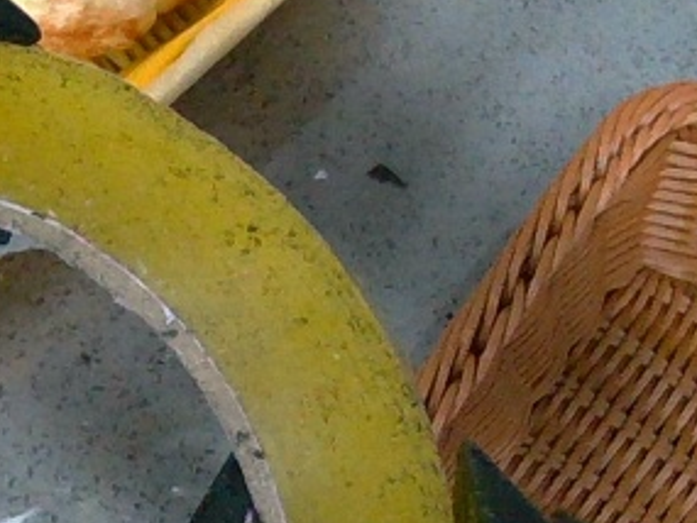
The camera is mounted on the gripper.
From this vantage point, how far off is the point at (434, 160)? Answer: 33.1 centimeters.
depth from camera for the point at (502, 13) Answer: 35.0 centimeters.
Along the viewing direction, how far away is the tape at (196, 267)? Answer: 8.6 centimeters.
